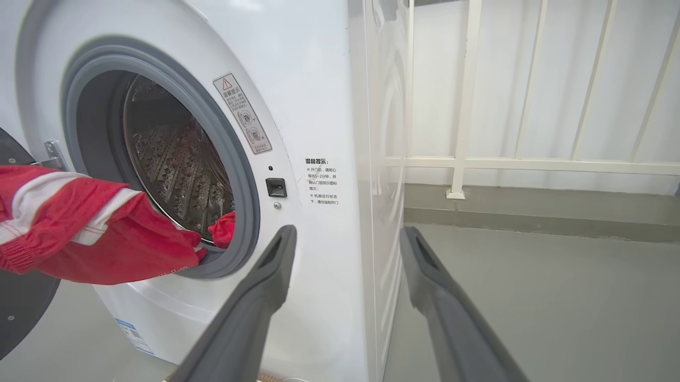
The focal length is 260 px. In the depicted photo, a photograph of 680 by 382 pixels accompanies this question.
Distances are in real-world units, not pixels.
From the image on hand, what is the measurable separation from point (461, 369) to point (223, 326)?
0.058 m

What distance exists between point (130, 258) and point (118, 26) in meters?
0.272

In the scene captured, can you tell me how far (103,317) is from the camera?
776 millimetres

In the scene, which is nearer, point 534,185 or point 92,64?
point 92,64

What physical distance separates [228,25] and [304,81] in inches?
3.11

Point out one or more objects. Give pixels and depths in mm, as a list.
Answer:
- white railing (466,106): 1004 mm

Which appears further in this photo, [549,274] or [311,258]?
[549,274]

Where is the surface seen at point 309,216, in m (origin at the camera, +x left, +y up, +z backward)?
(0.031, -0.004, -0.271)

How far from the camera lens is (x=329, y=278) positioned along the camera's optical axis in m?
0.304

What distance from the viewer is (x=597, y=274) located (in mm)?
757

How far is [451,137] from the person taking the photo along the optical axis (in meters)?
1.147

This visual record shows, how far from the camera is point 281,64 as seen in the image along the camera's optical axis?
0.694 feet

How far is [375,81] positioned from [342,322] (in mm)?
284

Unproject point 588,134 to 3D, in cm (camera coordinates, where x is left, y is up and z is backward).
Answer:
(-95.4, 29.9, -95.3)

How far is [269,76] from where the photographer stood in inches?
8.62

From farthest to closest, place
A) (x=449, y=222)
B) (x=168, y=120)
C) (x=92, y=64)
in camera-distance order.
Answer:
(x=449, y=222), (x=168, y=120), (x=92, y=64)

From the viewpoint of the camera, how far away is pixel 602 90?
88.8 cm

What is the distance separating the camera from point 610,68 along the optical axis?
85.4 centimetres
